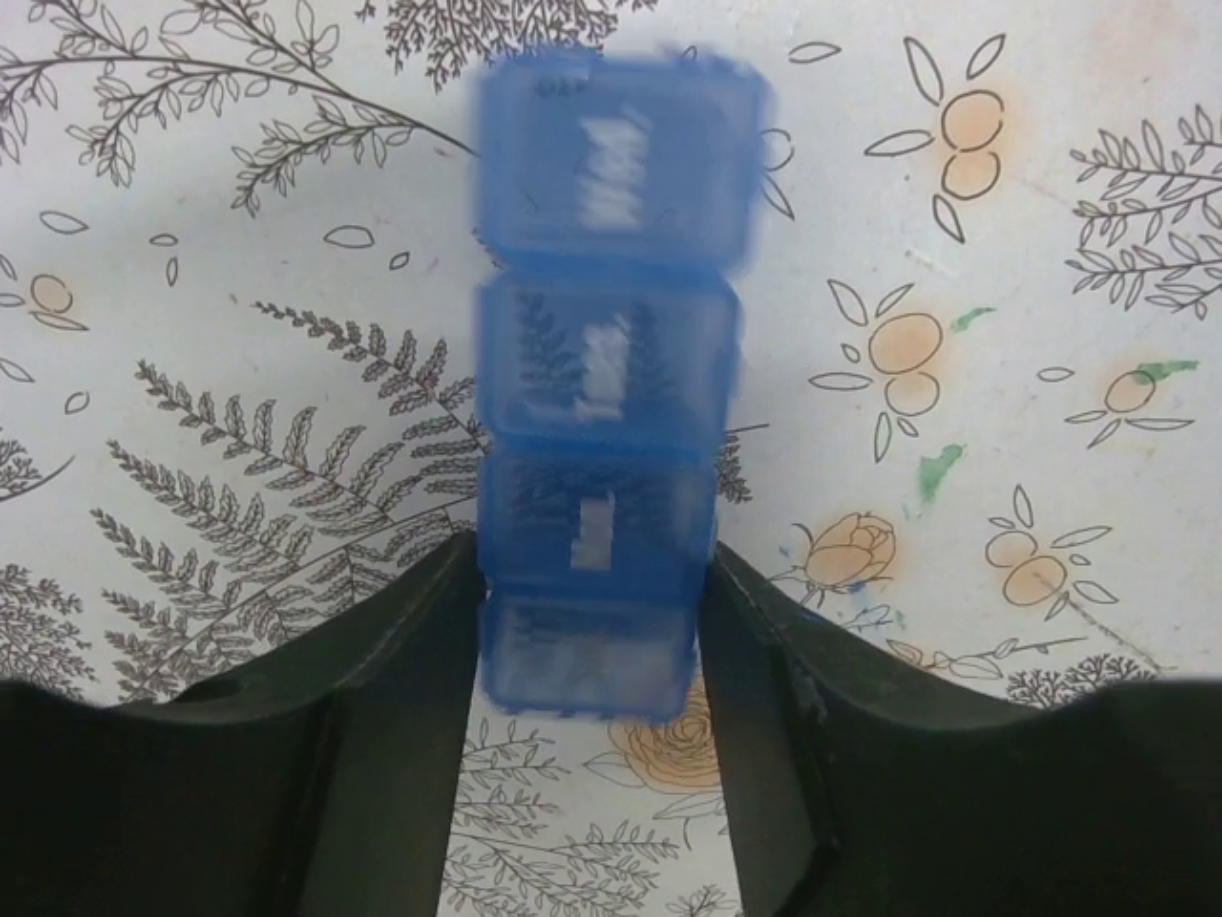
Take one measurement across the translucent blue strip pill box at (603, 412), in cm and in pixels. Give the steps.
Actual span ~ 11.3 cm
Opposite edges: (585, 714), (626, 60)
Span in pixels = sqrt((626 - 585)**2 + (714 - 60)**2) = 655 px
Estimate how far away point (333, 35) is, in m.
0.12
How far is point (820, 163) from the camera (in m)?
0.12
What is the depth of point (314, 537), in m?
0.16
